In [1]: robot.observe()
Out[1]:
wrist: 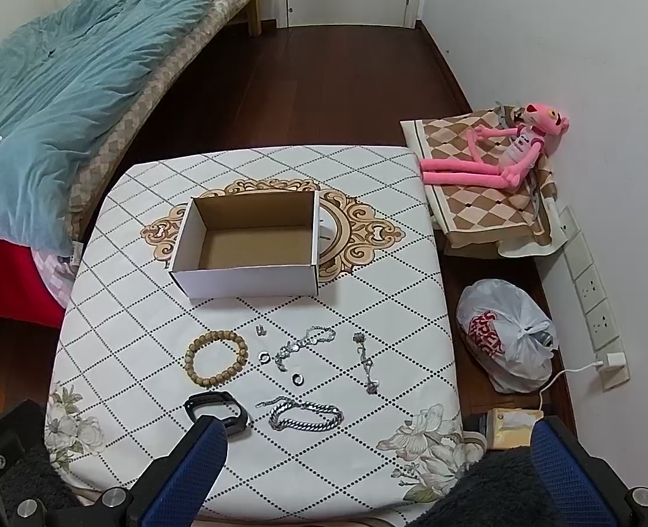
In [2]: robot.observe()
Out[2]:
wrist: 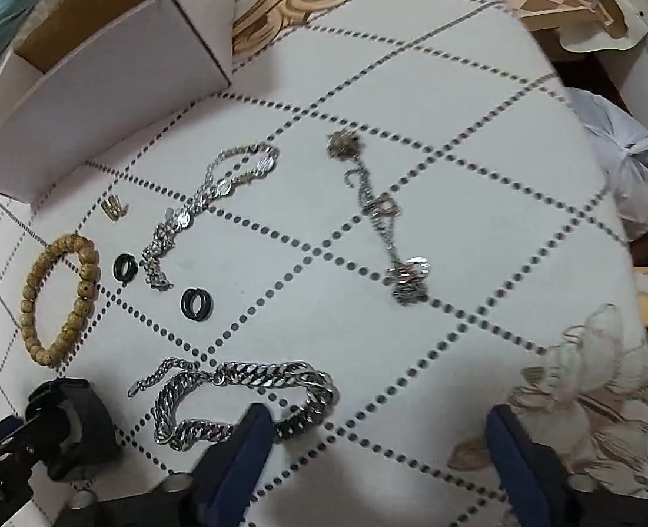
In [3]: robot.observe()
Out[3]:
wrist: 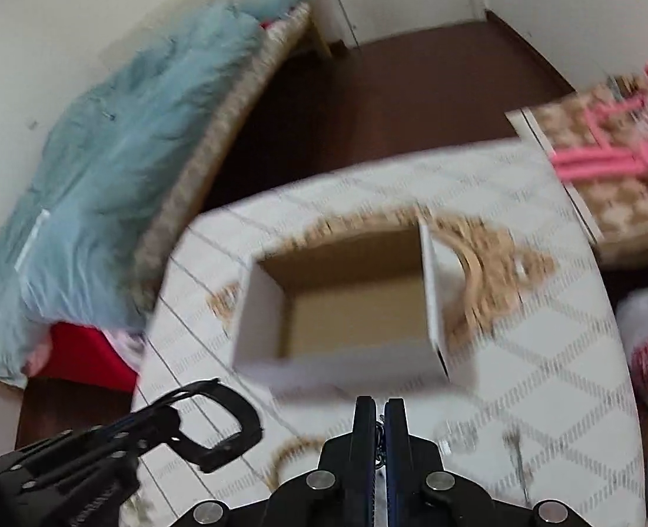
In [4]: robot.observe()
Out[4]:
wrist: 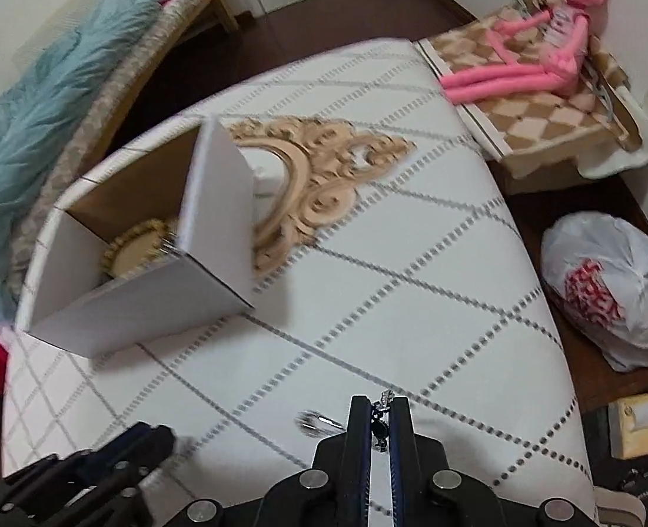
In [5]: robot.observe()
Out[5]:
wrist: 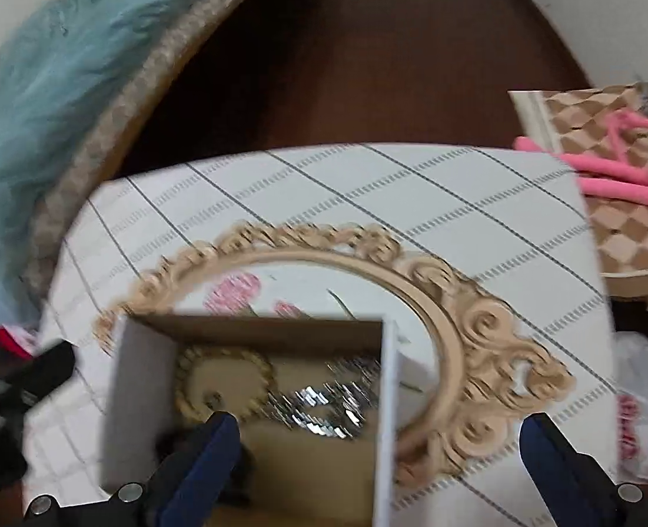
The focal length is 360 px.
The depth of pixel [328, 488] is 20 cm.
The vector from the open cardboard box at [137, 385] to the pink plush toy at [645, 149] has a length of 86 cm.
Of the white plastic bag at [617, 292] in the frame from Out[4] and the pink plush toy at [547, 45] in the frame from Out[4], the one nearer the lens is the white plastic bag.
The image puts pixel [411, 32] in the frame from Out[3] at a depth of 199 cm.
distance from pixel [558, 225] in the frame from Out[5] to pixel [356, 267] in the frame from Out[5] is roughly 17 cm
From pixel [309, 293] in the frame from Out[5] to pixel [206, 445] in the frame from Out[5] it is 18 cm.
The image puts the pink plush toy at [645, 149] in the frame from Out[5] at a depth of 48 cm.
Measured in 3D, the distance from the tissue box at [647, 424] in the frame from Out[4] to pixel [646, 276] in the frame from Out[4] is 22 cm.
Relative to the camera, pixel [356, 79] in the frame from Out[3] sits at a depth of 174 cm.
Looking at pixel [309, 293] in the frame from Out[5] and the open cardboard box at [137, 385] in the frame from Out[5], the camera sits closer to the open cardboard box at [137, 385] in the frame from Out[5].
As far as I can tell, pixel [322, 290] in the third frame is 39 cm from the camera.
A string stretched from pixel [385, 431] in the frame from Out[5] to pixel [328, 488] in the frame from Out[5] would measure 9 cm.
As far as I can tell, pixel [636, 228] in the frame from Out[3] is 48 cm from the camera.
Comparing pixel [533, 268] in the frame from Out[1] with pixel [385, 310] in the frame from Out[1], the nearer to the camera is pixel [385, 310] in the frame from Out[1].
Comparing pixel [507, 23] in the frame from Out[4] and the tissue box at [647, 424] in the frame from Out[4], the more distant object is pixel [507, 23] in the frame from Out[4].
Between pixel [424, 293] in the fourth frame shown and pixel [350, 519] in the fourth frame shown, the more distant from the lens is pixel [424, 293] in the fourth frame shown.
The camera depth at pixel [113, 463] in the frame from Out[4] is 14 cm.
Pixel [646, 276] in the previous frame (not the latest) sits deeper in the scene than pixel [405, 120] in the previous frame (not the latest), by 10 cm.
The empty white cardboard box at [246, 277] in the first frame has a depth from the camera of 42 cm.
